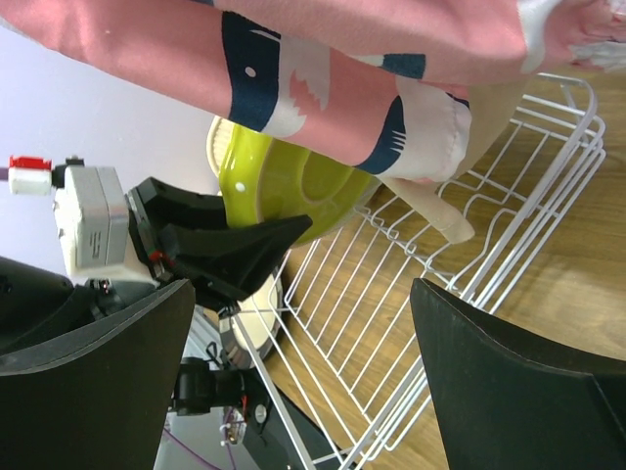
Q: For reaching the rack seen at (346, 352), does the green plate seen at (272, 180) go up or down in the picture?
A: Down.
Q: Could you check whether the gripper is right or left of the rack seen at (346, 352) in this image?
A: Left.
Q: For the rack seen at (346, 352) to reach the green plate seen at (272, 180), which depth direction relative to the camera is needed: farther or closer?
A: Closer.
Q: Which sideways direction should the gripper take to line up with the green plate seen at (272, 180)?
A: Left.
